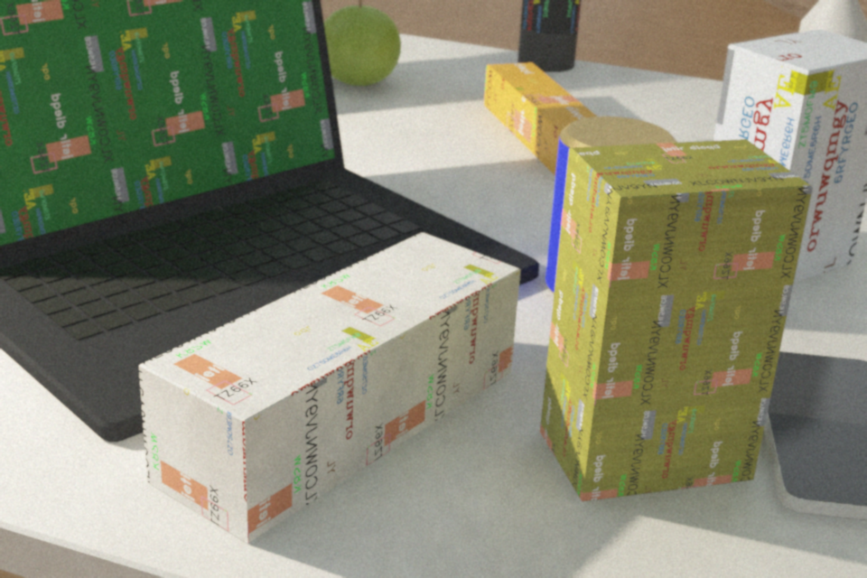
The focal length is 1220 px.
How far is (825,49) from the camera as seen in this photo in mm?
797

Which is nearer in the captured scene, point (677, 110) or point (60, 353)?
point (60, 353)

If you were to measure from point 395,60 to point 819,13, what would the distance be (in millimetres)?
388

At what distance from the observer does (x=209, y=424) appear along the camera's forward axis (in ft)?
1.800

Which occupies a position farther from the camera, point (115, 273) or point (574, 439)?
point (115, 273)

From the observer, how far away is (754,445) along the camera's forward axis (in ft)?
2.017

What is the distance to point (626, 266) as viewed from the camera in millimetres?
546

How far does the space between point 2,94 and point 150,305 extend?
17.1 cm

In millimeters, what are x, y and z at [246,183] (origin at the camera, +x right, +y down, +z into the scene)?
(-138, -78, 900)

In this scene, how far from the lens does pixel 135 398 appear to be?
0.645 meters

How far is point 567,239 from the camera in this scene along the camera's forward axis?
594 millimetres

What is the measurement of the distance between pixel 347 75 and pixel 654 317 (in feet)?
2.149

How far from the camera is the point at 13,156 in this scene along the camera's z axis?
2.562 feet

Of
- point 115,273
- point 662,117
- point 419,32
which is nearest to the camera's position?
point 115,273

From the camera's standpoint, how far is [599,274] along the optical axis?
55.8 centimetres

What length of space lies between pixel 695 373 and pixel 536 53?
72.1 cm

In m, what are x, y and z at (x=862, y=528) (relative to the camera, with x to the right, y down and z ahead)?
(0.209, 0.117, 0.595)
